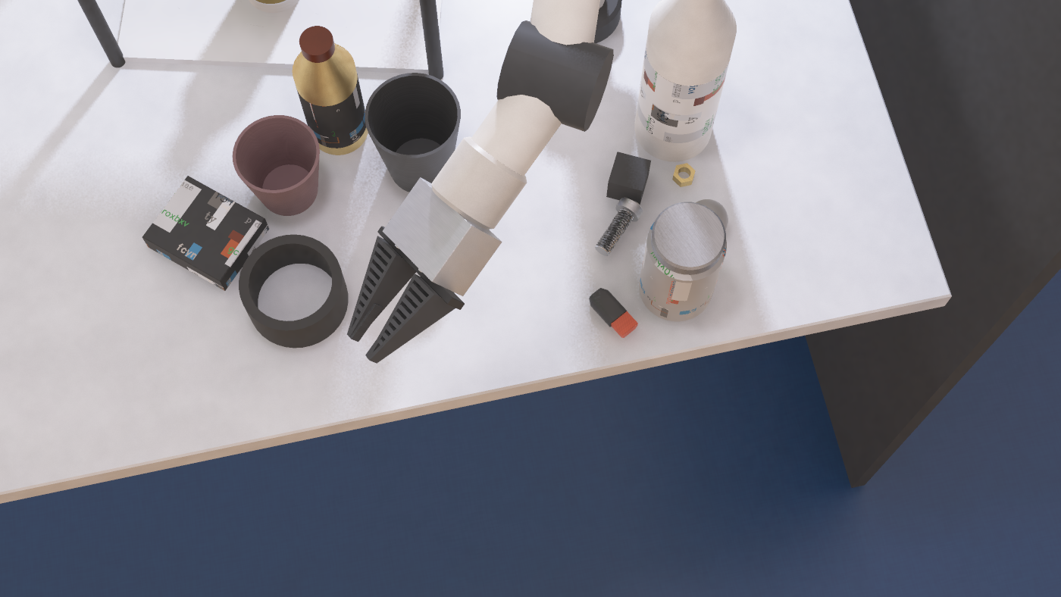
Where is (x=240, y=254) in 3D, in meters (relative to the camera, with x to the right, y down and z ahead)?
(-0.271, -0.041, 1.356)

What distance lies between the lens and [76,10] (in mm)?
1477

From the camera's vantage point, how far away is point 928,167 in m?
1.55

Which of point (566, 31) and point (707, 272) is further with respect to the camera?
point (707, 272)

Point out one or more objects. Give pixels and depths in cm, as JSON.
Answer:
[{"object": "jar", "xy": [682, 261], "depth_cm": 123.9}, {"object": "cup", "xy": [279, 163], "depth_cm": 140.5}]

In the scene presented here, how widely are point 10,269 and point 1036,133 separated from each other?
951mm

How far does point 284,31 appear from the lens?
145.9 centimetres

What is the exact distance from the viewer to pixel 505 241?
54.56 inches

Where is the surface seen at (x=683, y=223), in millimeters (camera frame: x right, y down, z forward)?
(133, -65, 1252)

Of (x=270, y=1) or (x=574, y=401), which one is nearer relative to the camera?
(x=270, y=1)

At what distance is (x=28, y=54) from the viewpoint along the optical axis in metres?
1.46

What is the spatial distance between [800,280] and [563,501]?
813 mm

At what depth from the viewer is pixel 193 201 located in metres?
1.37

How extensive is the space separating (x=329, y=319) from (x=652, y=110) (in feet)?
1.16

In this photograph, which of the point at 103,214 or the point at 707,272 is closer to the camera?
the point at 707,272

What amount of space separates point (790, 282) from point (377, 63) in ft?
1.51

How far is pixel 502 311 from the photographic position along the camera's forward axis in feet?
4.46

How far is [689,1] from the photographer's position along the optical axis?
3.928 feet
